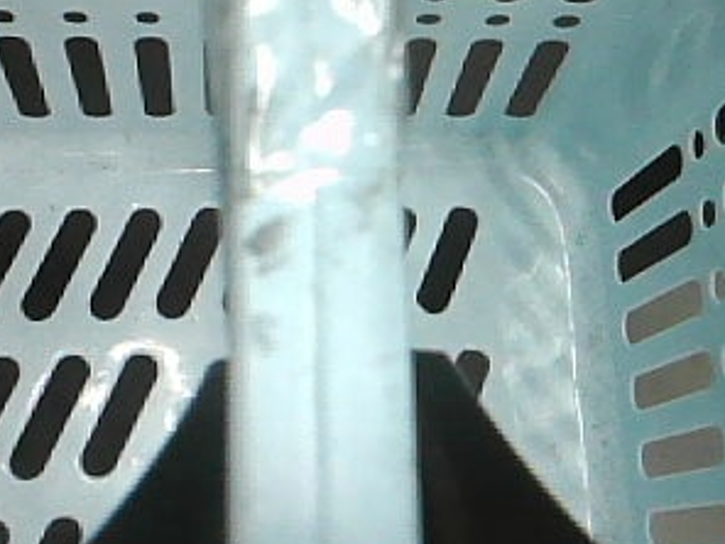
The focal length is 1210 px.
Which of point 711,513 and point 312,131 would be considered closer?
point 312,131

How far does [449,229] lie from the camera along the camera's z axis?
13.37 inches

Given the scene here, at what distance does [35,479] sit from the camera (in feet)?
1.030

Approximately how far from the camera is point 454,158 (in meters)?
0.342

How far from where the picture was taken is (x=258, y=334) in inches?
3.50

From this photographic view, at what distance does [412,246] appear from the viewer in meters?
0.351

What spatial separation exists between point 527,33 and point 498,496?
213 mm

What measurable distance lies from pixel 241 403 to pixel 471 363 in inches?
9.93

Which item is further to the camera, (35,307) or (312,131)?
(35,307)

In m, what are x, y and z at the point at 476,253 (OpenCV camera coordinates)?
(0.031, -0.005, 0.337)

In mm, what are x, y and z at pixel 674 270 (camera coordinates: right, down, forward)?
(75, -1, 295)

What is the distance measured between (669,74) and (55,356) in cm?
17.1

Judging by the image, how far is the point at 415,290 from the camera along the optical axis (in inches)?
13.26

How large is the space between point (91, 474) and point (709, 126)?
0.177 m

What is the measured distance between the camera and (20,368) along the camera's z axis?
31.9cm

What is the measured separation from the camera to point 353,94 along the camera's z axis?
0.093 m

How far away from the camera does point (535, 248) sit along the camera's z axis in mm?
339

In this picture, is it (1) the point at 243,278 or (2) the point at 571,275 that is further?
(2) the point at 571,275

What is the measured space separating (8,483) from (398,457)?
0.801ft

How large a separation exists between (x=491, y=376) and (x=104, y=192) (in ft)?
0.382

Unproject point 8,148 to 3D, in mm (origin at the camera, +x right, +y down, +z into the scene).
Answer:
(-96, -33, 325)
